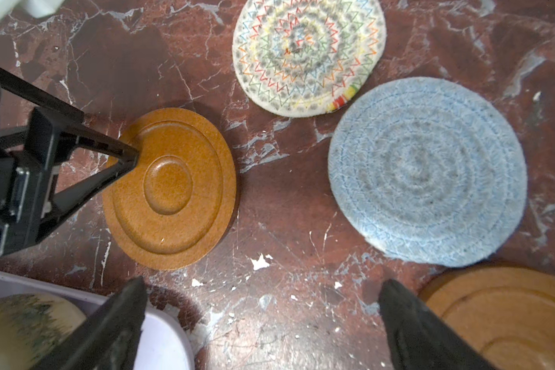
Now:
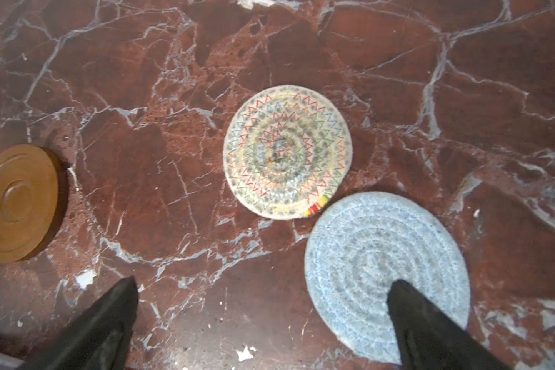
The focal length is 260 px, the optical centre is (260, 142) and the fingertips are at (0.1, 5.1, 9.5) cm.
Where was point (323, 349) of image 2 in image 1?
[348, 254]
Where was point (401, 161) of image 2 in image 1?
[445, 44]
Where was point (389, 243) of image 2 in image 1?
[429, 133]
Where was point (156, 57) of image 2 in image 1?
out of view
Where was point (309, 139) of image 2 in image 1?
[334, 24]
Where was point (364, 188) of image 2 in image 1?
[399, 77]
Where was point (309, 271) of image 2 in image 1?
[333, 170]
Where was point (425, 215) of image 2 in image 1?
[475, 98]
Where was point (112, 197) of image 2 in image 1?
[109, 108]
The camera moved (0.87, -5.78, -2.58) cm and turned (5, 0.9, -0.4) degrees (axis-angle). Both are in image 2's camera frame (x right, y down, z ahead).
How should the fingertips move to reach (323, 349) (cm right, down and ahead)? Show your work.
In image 1: (348, 254)
Lens distortion: small, but non-square pixels can throw off triangulation
Depth by eye: about 18.7 cm
Right of the camera: about 4.6 cm
Down from the camera: about 13.9 cm
Offset = (right, down, depth) - fingertips = (4.6, 13.9, 18.7) - (0.1, 5.1, 9.5) = (4.5, 8.8, 9.2) cm
If I closed now, would that point be between the fingertips? no
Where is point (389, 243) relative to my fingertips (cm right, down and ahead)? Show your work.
In image 1: (429, 133)
Lens distortion: small, but non-square pixels can throw off triangulation
Depth by eye: about 18.6 cm
Right of the camera: about 9.3 cm
Down from the camera: about 6.7 cm
Offset = (right, down, depth) - fingertips = (9.3, 6.7, 18.6) - (0.1, 5.1, 9.5) = (9.2, 1.6, 9.1) cm
If I closed now, would that point be between the fingertips? no
